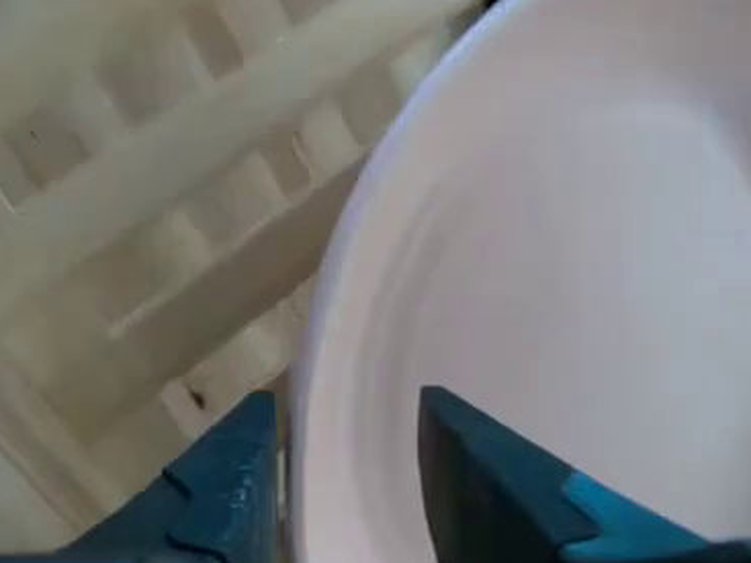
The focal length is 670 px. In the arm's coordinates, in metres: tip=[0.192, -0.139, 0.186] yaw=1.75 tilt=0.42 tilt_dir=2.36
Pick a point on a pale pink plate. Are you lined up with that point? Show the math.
Pale pink plate: pixel (629, 258)
Going straight down, the gripper lands at: (340, 407)
Offset right in the picture ≈ 0.088 m
Offset up in the picture ≈ 0.023 m
Picture right, in the arm's axes = (cos(yaw), sin(yaw)) = (cos(1.75), sin(1.75)) = (-0.178, 0.984)
Picture up, in the arm's axes = (-sin(yaw), cos(yaw)) = (-0.984, -0.178)
Move = offset right × picture right + offset up × picture up = 0.088 × (-0.178, 0.984) + 0.023 × (-0.984, -0.178) = (-0.038, 0.082) m
Goal = tip + move = (0.192, -0.139) + (-0.038, 0.082) = (0.154, -0.057) m
Distance to move = √((-0.038)² + 0.082²) = 0.090 m
Lined up (within 0.02 m)? 0.090 ≥ 0.02, so no
